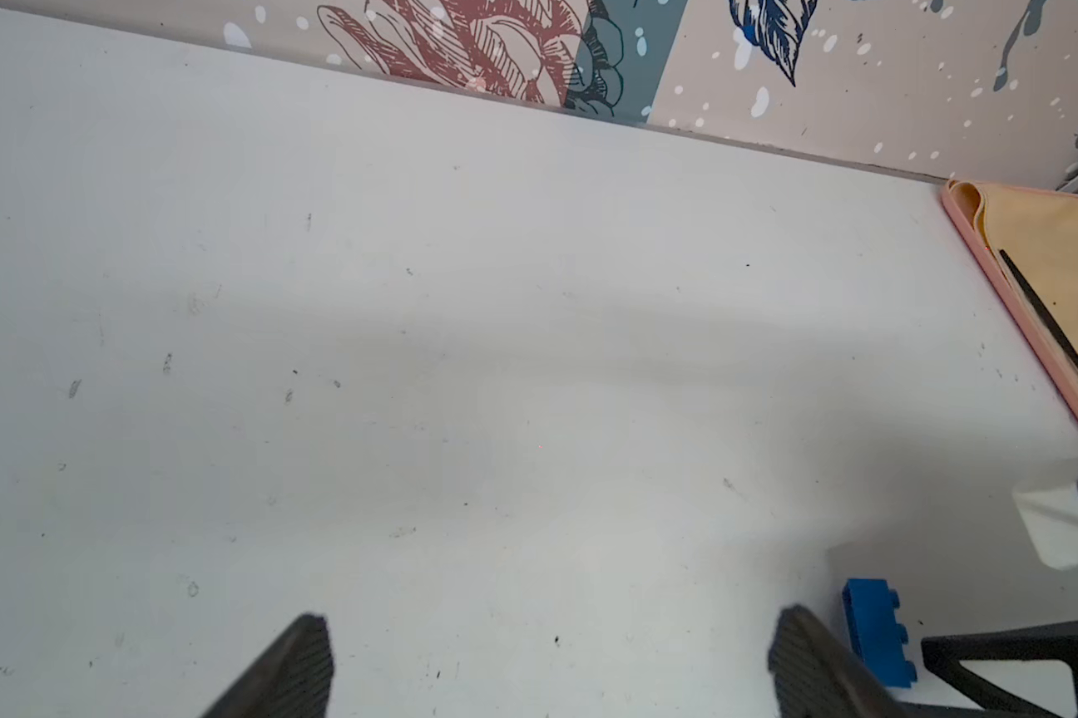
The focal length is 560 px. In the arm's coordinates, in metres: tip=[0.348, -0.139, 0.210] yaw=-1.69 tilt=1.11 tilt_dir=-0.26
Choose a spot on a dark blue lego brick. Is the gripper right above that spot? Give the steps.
Dark blue lego brick: at (878, 636)
Going straight down, the gripper lands at: (422, 702)
Gap right in the image ≈ 0.235 m
Gap up in the image ≈ 0.030 m
Image right, in the arm's axes = (cos(yaw), sin(yaw)) = (cos(-1.69), sin(-1.69)) = (-0.119, -0.993)
Image up, in the arm's axes = (-sin(yaw), cos(yaw)) = (0.993, -0.119)
Move = gap right × image right + gap up × image up = 0.235 × (-0.119, -0.993) + 0.030 × (0.993, -0.119) = (0.002, -0.237) m
Target = tip + move = (0.348, -0.139) + (0.002, -0.237) = (0.350, -0.376) m
Distance to move = √(0.002² + (-0.237)²) = 0.237 m
Lined up (within 0.02 m)? 0.237 ≥ 0.02, so no
